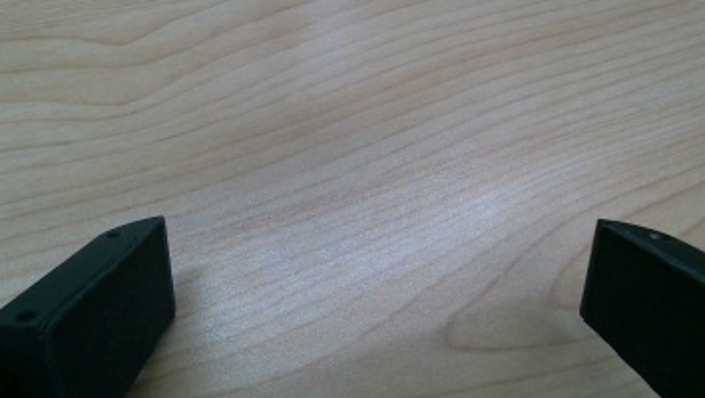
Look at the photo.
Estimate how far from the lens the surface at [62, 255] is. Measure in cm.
Depth: 9.9 cm.
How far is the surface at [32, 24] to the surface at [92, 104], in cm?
It's about 4.2 cm.
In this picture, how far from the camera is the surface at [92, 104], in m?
The surface at [92, 104] sits about 0.121 m away.
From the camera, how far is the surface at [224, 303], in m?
Depth: 0.098 m.
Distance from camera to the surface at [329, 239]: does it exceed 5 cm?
yes
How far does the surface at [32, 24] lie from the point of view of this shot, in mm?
The surface at [32, 24] sits about 135 mm away.
